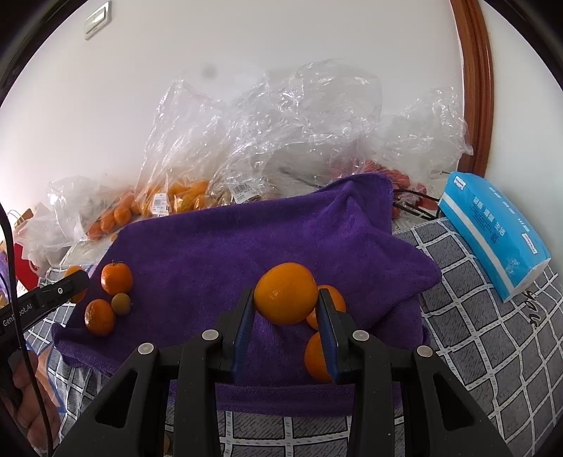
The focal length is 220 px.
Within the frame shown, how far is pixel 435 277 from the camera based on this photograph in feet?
0.438

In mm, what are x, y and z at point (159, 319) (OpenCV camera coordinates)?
(-124, 79, 178)

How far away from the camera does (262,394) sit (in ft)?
0.327

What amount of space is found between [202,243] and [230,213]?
0.053 metres

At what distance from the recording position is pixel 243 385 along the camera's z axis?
0.418 ft

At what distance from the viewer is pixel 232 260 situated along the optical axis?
0.229 meters

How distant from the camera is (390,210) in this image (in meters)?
0.241

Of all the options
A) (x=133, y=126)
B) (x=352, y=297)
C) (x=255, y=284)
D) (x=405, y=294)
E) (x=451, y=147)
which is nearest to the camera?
(x=405, y=294)

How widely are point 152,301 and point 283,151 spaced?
23.1 centimetres

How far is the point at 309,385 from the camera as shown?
0.333ft

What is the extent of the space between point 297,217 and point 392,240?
0.379 ft

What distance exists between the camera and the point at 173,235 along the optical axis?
262 mm

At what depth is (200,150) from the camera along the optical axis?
1.024ft

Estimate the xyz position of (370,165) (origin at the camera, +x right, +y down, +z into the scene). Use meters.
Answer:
(0.121, -0.106, 0.280)

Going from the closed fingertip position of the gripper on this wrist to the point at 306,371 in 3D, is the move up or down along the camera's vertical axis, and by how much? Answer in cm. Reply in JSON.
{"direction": "down", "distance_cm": 5.5}

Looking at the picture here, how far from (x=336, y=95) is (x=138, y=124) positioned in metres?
0.393

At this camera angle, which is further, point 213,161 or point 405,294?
point 213,161

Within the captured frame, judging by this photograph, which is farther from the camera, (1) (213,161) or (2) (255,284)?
(1) (213,161)

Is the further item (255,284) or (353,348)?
(255,284)

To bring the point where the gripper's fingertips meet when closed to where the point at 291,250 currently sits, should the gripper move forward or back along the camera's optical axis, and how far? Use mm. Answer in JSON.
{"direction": "forward", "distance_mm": 99}

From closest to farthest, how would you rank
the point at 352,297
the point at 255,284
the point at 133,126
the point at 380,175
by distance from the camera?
the point at 352,297, the point at 255,284, the point at 380,175, the point at 133,126

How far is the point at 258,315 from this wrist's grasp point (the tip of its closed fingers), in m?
0.054

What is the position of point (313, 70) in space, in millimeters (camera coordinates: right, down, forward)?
(23, -142, 140)

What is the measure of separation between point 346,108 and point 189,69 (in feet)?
0.986

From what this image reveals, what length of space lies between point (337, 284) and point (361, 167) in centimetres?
15.5

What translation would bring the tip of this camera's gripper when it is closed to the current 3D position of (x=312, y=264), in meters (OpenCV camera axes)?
(0.025, -0.012, 0.080)

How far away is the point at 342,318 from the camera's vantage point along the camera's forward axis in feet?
0.299
